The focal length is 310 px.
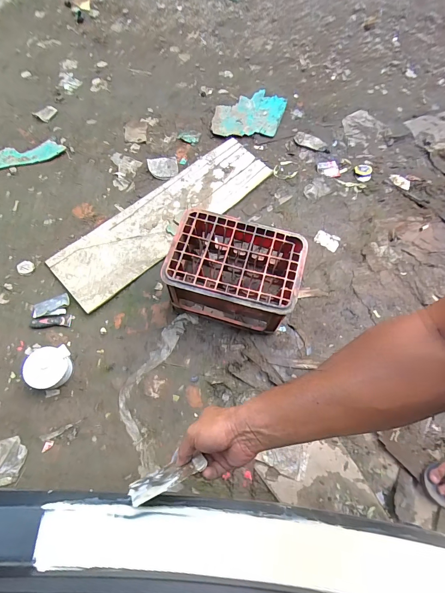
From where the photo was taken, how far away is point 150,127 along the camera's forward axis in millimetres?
1488

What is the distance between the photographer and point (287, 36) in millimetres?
1881

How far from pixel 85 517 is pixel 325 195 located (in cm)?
136.9

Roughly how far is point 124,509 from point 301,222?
116.0cm

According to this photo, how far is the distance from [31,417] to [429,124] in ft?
6.98

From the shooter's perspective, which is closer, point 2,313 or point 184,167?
point 2,313

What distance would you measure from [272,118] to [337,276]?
0.92 meters

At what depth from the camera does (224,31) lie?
1.86 meters

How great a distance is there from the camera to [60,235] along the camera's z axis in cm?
122.8

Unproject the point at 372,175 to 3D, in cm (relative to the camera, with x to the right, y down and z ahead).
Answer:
(69.3, -55.9, 141.9)

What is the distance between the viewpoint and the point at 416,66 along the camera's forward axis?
5.541 ft

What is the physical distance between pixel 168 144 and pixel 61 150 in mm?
491

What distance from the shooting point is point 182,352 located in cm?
105.4

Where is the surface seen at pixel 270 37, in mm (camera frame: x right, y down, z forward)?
(306, -1662, 1969)

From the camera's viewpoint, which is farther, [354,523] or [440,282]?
[440,282]

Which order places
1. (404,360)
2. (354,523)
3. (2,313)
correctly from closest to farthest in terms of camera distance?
(404,360) < (354,523) < (2,313)

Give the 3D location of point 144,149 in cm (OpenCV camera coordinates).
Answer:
(-36.5, -69.2, 143.8)

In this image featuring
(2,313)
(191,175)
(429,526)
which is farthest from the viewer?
(191,175)

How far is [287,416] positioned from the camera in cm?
36.3

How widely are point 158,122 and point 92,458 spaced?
1464mm

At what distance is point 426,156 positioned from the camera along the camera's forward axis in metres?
1.46

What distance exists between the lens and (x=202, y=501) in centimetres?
41.0

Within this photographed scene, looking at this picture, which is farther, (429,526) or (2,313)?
(2,313)
